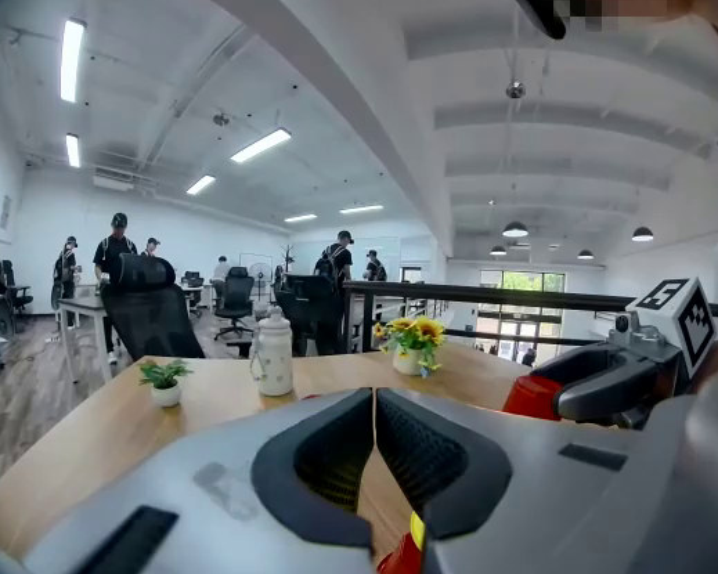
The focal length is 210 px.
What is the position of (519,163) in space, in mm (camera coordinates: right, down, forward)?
(3225, -2522, 3216)

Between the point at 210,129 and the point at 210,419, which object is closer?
the point at 210,419

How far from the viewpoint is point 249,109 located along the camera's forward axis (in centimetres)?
248.2

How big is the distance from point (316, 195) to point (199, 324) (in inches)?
174.87

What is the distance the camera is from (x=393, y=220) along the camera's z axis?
18.518 feet

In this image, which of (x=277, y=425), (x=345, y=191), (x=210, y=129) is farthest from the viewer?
(x=345, y=191)

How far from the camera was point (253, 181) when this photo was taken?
4.809 metres

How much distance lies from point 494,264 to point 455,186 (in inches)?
100.07

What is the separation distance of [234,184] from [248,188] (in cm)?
39.8

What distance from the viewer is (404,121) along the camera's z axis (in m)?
1.716

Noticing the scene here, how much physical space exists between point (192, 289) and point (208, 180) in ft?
6.968

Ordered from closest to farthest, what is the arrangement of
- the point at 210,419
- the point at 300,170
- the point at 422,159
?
the point at 210,419 → the point at 422,159 → the point at 300,170

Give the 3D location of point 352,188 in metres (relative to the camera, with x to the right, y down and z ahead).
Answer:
(-0.195, -2.568, 5.175)

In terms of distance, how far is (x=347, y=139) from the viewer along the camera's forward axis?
3292 mm

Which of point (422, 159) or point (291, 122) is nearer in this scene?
point (422, 159)

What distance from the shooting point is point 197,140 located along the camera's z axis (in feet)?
9.721

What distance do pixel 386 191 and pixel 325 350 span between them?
4612 millimetres

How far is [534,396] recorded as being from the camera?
129mm

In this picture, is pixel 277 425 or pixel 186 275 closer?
pixel 277 425

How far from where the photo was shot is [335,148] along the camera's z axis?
3588 mm

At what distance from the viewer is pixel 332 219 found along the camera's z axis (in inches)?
235.10

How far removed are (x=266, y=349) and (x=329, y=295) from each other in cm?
95.3

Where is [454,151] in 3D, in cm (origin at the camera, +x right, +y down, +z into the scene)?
(182.1, -264.1, 340.7)
